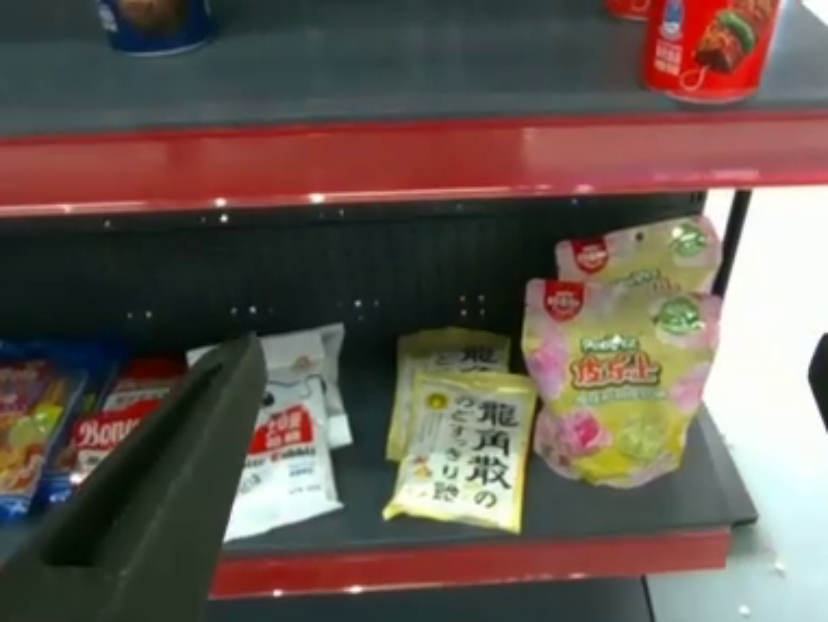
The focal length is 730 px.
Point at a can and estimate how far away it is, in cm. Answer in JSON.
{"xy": [711, 27], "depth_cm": 35.7}
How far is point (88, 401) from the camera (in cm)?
79.6
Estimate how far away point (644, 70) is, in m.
0.397
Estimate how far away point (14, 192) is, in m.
0.375
